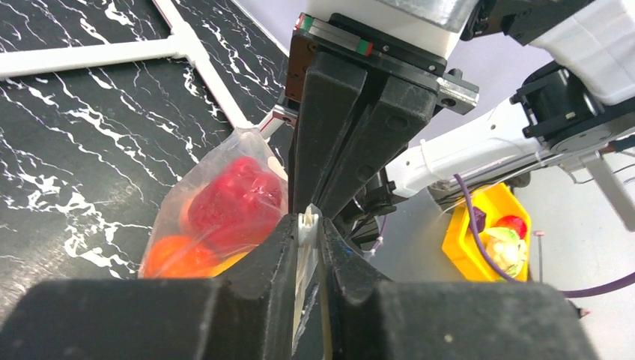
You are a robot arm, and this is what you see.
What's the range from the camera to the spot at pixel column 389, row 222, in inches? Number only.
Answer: 27.1
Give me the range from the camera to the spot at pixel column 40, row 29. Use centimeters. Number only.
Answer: 41.8
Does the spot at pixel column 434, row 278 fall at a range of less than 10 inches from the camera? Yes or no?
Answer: No.
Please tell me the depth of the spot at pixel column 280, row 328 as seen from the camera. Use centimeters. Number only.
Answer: 7.8
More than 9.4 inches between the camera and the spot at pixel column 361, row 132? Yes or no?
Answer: No.
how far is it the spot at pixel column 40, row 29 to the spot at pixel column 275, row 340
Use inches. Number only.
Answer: 21.5
